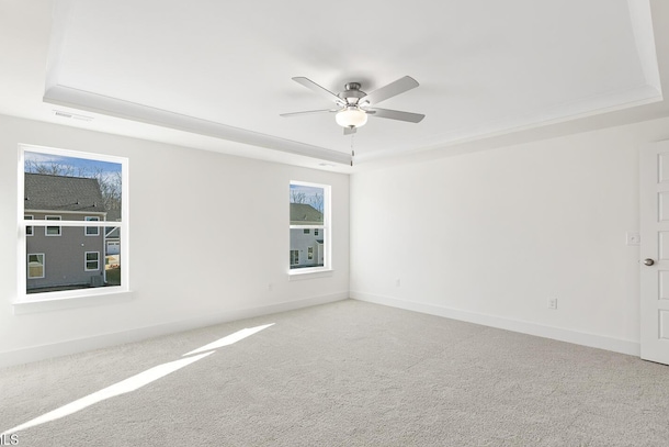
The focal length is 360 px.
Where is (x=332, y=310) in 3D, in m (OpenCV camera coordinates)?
(-0.03, 1.34, 5.52)

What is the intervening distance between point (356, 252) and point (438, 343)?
2.73m

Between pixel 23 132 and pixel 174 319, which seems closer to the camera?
pixel 23 132

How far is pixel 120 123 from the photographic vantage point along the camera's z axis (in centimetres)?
350

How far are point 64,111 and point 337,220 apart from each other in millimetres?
4138

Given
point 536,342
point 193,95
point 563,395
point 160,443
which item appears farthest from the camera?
point 536,342

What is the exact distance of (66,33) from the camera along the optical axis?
220 centimetres

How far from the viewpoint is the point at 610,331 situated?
3744 millimetres

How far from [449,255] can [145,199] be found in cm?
402

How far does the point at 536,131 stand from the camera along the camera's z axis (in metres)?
3.87

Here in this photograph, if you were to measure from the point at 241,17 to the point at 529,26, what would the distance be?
1.69 metres

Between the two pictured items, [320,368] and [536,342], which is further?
[536,342]

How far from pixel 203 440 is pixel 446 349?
8.32 feet

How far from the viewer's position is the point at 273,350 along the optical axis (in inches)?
145

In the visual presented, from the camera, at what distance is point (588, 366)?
3.27 m

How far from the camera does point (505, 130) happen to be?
3.94 m

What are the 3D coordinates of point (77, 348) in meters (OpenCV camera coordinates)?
(-2.62, 1.27, 3.61)

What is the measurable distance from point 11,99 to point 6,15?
1.51 m

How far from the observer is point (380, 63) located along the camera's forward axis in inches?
102

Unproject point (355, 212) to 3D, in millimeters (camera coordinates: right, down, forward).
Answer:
(386, -196, 6466)

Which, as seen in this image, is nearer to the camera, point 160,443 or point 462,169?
point 160,443

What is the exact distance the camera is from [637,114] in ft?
11.0

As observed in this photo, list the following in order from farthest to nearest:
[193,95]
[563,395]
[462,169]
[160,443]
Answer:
[462,169] → [193,95] → [563,395] → [160,443]
